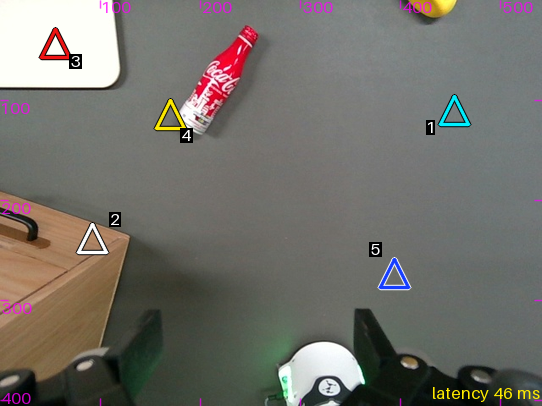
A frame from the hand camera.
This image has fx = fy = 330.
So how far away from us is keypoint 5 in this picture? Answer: 64.1 centimeters.
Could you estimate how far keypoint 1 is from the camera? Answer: 57.1 centimeters.
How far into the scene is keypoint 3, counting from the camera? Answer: 54.4 centimeters.
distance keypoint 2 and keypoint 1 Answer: 67.1 centimeters.
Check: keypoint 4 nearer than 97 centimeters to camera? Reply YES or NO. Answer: YES.
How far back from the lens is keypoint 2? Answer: 56.1 centimeters.
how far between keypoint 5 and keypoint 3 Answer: 73.6 centimeters.
